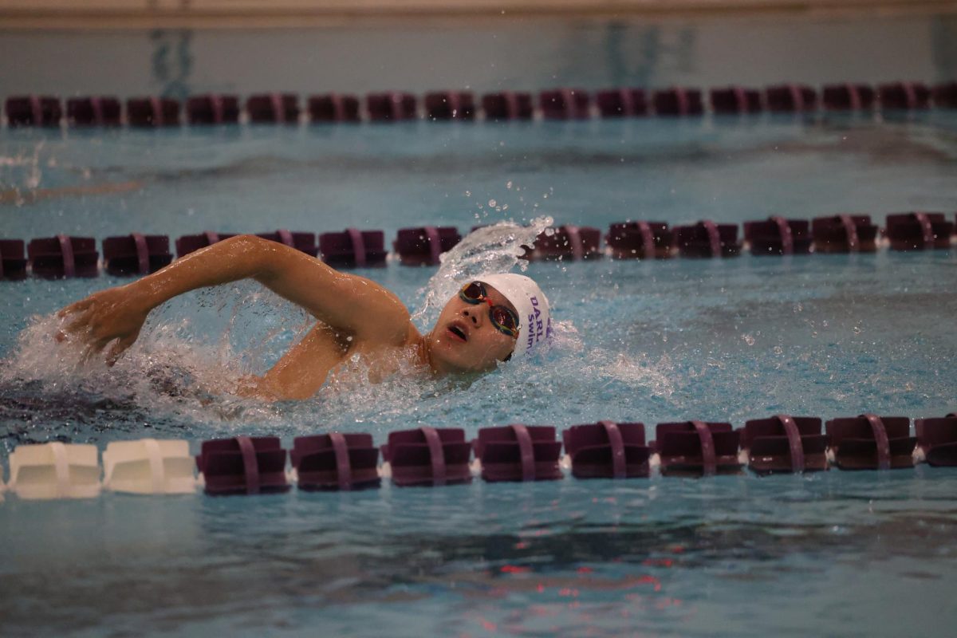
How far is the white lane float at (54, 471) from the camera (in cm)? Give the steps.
Edge pixels: (10, 472), (100, 469)
True size: about 23.1 cm
Size in the image = sqrt((100 - 10)^2 + (472 - 469)^2) = 90 px
Focal length: about 2650 px
Depth = focal length * true size / size in the image = 2650 * 23.1 / 90 = 680.2 cm
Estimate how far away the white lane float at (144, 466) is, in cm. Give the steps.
Edge pixels: (103, 467), (195, 465)
True size: about 23.7 cm
Size in the image = sqrt((195 - 103)^2 + (467 - 465)^2) = 92 px
Depth = focal length * true size / size in the image = 2650 * 23.7 / 92 = 682.7 cm
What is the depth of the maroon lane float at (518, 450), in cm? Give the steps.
Edge pixels: (473, 448), (561, 446)
True size: about 23.9 cm
Size in the image = sqrt((561 - 473)^2 + (448 - 446)^2) = 88 px
Depth = focal length * true size / size in the image = 2650 * 23.9 / 88 = 719.7 cm
